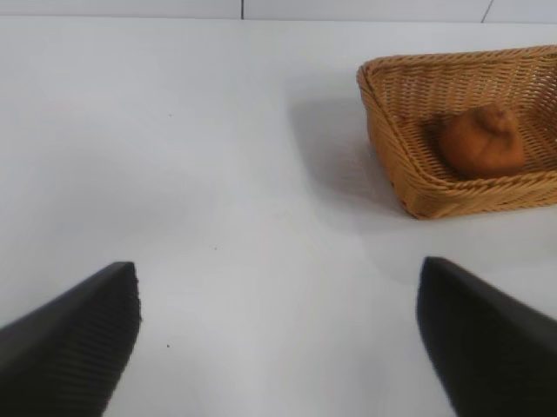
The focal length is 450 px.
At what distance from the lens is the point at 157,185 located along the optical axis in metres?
0.451

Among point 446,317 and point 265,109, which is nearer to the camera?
point 446,317

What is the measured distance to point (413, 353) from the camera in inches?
14.41

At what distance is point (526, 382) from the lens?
76mm

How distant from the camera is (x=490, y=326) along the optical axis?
8.8cm

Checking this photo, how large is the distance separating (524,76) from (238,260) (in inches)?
15.67

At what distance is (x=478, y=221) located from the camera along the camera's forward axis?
18.05 inches

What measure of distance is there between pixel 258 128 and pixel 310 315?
234 mm

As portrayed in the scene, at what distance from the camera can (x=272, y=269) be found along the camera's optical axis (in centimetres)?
40.3

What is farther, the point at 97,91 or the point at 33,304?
the point at 97,91

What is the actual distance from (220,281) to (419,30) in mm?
515

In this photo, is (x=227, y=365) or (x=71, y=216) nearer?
(x=227, y=365)

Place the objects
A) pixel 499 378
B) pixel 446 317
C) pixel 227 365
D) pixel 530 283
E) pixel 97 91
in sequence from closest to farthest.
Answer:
pixel 499 378 → pixel 446 317 → pixel 227 365 → pixel 530 283 → pixel 97 91

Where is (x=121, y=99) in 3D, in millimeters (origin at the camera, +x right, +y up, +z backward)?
(-190, 114, -528)

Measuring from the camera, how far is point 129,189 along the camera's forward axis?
0.445 metres

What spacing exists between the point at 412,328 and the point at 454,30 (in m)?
0.513

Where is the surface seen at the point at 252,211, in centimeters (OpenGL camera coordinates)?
(-3.1, -1.4, -44.2)

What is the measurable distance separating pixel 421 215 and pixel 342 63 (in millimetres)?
275

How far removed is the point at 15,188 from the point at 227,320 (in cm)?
24.5

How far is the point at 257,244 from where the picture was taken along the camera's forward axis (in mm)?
418

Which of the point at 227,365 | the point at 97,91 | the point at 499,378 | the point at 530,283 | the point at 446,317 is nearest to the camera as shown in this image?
the point at 499,378

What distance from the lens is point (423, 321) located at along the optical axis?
0.398 ft

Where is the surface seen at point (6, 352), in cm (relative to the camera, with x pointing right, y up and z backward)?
(-4.5, -2.5, -7.4)
